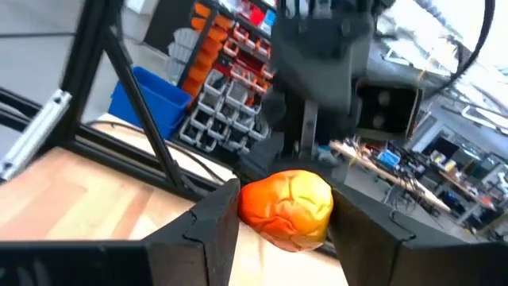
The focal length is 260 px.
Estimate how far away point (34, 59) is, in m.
2.199
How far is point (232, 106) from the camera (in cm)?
210.1
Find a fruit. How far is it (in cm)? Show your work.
Pixel: (286, 201)
Edge pixels: (285, 171), (285, 249)
Span in pixels = 249 - 171 = 78 px
Real span ≈ 2.8 cm
Depth = focal length * real span / span in pixels = 260 * 2.8 / 78 = 9.3 cm
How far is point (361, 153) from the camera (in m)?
2.475
